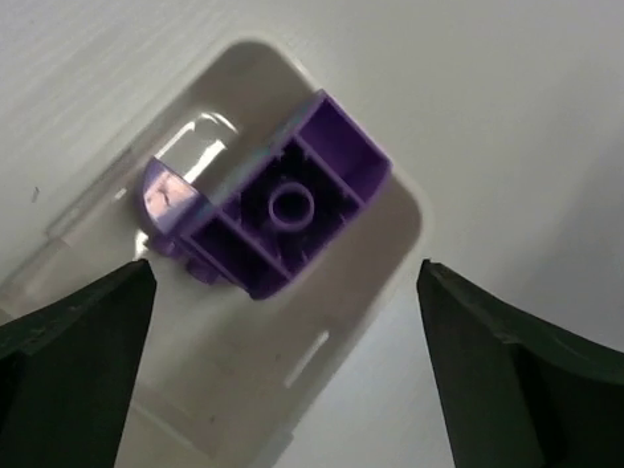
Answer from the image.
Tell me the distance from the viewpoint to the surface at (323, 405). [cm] 22.9 cm
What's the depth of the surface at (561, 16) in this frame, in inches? 11.2 in
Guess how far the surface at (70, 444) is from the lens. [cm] 9.9 cm
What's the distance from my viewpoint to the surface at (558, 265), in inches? 11.2 in
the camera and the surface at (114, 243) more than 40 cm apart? no
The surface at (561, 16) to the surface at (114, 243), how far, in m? 0.263 m
